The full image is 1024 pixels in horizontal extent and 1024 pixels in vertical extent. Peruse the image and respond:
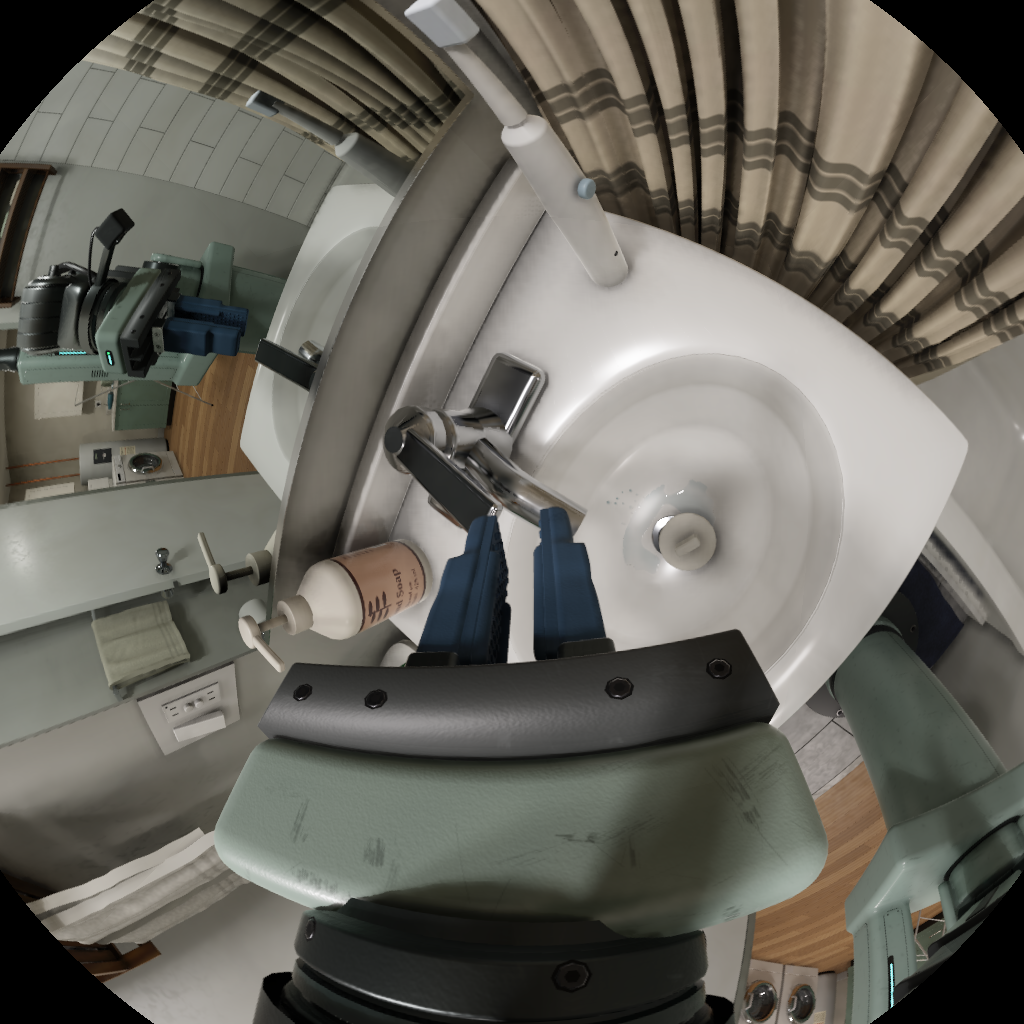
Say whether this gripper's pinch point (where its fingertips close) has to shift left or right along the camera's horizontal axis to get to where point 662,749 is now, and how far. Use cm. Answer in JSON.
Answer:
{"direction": "right", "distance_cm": 1.7}

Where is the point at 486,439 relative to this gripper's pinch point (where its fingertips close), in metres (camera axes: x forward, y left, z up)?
(0.108, 0.023, 0.063)

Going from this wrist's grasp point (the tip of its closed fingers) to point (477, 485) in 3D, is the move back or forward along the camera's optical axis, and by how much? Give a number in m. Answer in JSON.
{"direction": "forward", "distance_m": 0.026}

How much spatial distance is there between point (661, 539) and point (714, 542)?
0.055 metres

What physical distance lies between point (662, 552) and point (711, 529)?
56 millimetres

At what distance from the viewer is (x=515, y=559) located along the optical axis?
332mm

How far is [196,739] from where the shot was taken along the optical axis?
0.257 meters

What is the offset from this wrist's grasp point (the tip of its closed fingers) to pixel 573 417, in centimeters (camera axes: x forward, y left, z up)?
(12.6, -4.2, 8.4)

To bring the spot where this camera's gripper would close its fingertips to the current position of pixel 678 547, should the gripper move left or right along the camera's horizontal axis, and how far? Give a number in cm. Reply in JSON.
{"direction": "right", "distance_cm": 15.3}

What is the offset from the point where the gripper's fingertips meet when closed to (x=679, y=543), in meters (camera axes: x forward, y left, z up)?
(0.191, -0.159, -0.019)

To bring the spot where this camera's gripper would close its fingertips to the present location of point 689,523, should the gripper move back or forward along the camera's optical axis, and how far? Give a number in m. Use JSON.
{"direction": "forward", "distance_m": 0.192}

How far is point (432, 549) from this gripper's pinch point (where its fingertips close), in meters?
0.218

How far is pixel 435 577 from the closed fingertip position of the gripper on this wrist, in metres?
0.225

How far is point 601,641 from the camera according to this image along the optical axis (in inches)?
3.00

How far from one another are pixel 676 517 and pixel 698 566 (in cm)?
5.5

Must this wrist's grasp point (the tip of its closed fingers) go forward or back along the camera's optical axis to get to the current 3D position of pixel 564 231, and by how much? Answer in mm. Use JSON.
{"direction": "forward", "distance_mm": 24}

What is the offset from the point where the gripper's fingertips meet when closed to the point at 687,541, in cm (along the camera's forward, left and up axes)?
(17.6, -16.1, -1.6)

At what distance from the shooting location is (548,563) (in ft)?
0.363

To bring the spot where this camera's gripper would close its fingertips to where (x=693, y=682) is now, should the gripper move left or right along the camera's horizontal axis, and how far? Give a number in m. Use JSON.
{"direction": "right", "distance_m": 0.025}

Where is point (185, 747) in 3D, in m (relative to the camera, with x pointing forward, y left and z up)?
(0.250, 0.370, -0.267)
